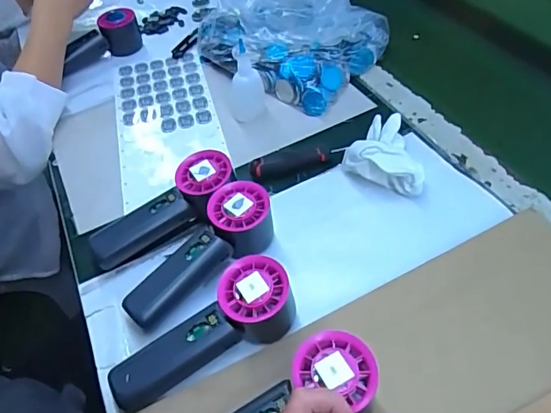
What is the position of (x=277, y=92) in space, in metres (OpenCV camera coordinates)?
(0.003, -0.148, 0.610)

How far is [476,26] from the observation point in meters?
0.717

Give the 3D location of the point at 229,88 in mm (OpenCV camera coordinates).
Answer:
(-61, -155, 619)

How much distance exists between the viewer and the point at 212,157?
1.579 feet

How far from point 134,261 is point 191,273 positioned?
77 millimetres

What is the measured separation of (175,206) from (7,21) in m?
0.612

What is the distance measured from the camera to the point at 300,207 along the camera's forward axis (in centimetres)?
49.5

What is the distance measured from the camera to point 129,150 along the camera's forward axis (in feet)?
1.832

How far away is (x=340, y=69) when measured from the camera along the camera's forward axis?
1.993 ft

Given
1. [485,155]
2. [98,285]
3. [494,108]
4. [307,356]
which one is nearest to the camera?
[307,356]

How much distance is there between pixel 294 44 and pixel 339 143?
0.165m

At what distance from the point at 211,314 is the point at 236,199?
0.355 ft

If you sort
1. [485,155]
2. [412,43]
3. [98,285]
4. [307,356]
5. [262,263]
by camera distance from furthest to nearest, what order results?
[412,43], [485,155], [98,285], [262,263], [307,356]

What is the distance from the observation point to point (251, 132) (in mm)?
587

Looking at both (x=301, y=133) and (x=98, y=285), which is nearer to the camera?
(x=98, y=285)

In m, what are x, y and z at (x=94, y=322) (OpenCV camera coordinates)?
(-0.164, 0.105, 0.434)

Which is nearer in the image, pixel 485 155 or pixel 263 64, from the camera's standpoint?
pixel 485 155

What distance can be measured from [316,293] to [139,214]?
0.186m

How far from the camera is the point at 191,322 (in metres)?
0.384

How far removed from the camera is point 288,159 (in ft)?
1.747

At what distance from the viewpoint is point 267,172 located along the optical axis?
524 millimetres

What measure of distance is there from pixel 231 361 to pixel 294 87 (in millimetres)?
346

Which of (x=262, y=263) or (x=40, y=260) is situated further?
(x=40, y=260)
